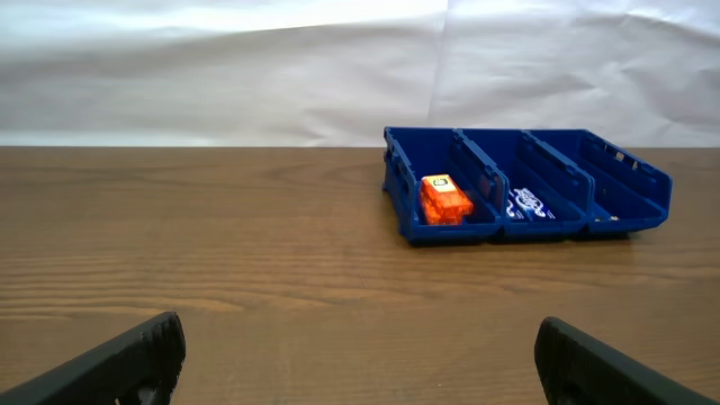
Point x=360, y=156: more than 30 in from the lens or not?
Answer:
no
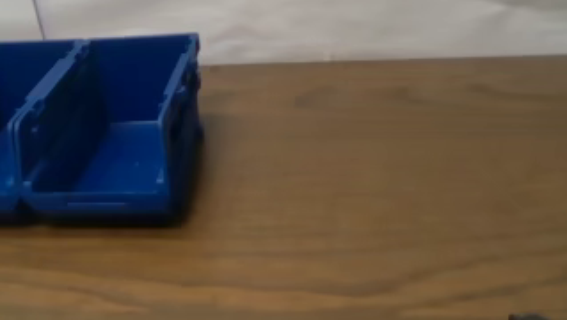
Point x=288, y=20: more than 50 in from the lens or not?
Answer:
no
